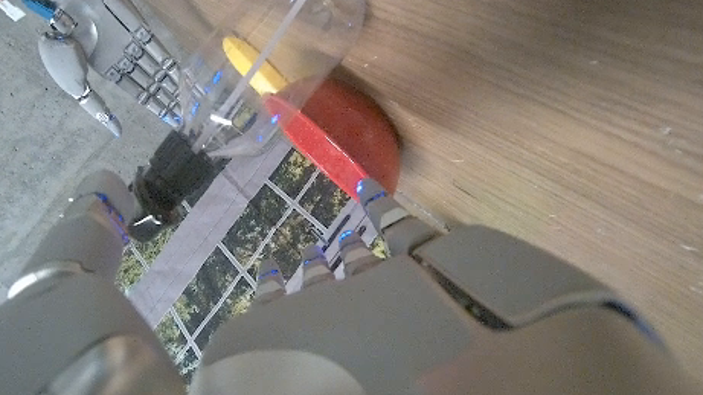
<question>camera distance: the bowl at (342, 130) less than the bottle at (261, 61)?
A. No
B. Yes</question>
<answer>A. No</answer>
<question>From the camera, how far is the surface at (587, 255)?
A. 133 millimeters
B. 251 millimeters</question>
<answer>B. 251 millimeters</answer>
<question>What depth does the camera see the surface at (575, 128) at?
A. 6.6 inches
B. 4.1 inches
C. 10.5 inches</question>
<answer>A. 6.6 inches</answer>
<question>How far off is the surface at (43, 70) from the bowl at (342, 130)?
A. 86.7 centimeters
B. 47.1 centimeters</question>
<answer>A. 86.7 centimeters</answer>
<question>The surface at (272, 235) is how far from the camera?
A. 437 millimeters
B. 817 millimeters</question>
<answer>B. 817 millimeters</answer>
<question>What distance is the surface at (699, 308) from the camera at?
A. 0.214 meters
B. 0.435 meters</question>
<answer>A. 0.214 meters</answer>
